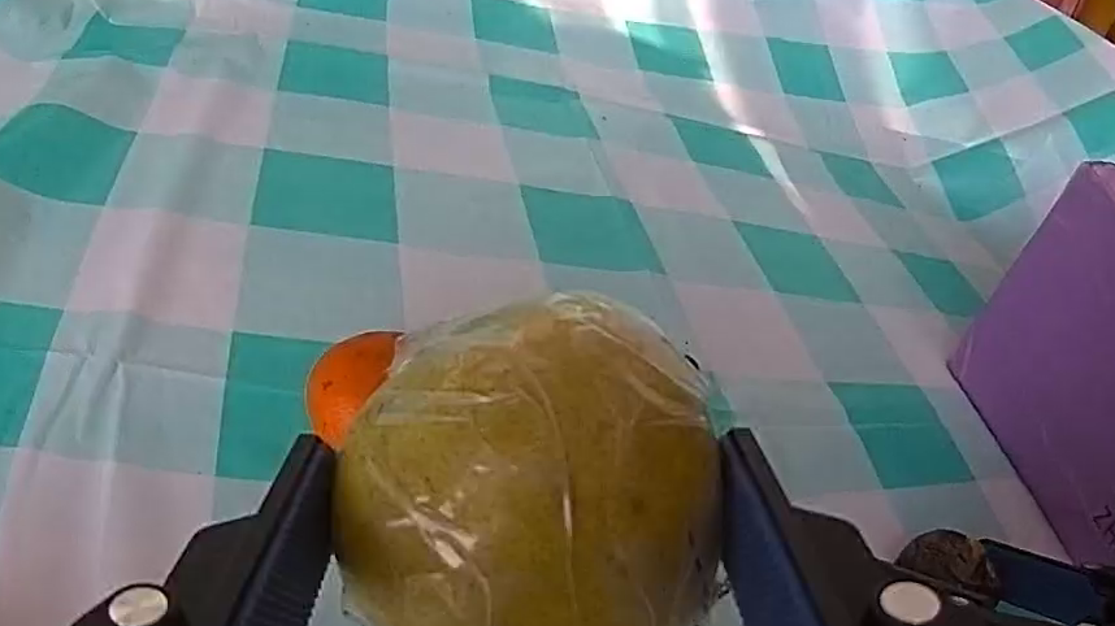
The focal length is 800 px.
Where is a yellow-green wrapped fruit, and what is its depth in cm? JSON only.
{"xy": [524, 483], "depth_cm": 9.9}
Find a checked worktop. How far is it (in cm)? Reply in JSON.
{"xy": [324, 75], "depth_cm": 40.0}
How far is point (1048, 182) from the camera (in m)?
0.485
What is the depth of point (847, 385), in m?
0.314
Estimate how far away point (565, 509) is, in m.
0.098
